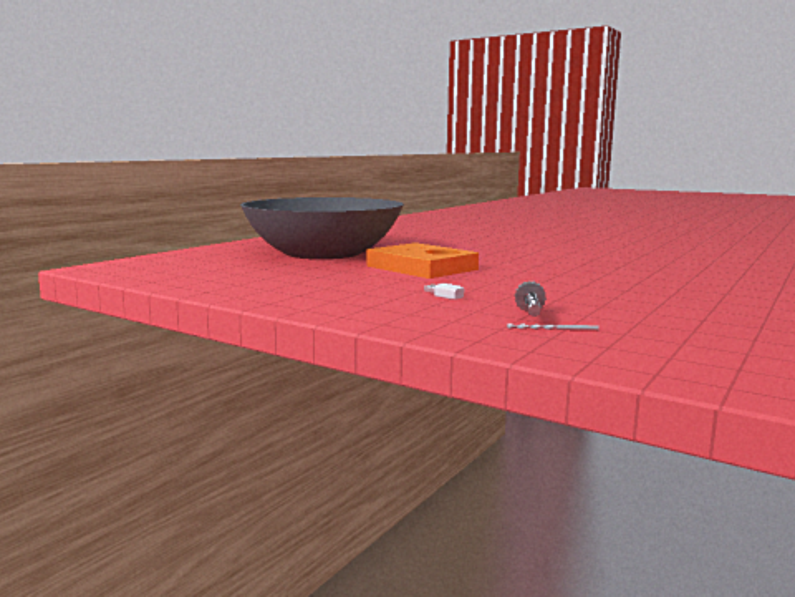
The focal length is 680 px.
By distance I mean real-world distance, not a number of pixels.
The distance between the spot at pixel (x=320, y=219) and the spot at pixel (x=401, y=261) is 10 cm.
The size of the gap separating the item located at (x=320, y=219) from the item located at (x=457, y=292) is 16 cm.
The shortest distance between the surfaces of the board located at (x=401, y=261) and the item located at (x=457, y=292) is 6 cm.
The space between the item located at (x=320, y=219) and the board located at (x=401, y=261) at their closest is 2 cm.
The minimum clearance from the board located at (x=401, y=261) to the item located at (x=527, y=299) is 14 cm.
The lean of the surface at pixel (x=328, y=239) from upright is 40 degrees.
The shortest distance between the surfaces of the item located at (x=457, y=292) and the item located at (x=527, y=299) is 5 cm.
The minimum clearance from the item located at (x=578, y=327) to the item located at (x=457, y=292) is 9 cm.
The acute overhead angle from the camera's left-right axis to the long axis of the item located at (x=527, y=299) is 83 degrees.
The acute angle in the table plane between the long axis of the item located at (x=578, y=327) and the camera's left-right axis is 1 degree.
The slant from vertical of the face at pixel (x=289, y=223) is 27 degrees.
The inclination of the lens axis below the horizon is 13 degrees.
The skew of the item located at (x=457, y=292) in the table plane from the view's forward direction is 49 degrees.
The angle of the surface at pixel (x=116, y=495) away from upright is 0 degrees.
